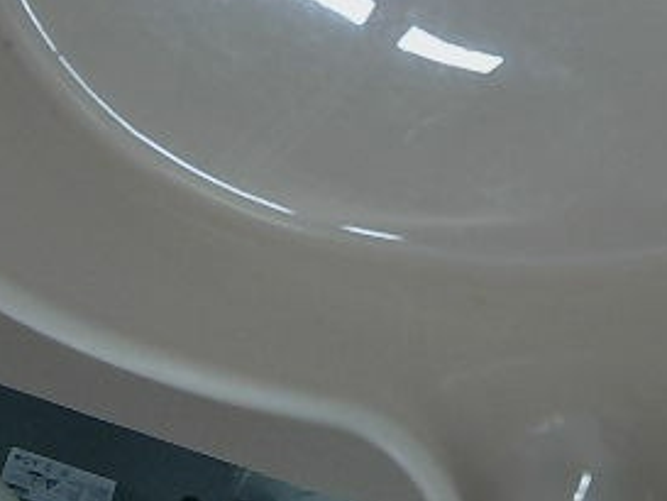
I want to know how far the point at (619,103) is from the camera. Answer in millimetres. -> 169 millimeters
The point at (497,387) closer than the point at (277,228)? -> yes
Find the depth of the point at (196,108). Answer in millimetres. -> 172 millimeters
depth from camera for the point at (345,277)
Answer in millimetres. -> 156 millimeters
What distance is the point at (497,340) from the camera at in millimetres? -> 141 millimeters
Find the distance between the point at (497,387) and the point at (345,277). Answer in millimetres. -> 32 millimeters
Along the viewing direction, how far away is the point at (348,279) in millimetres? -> 155 millimeters
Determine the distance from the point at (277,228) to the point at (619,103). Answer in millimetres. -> 55 millimeters
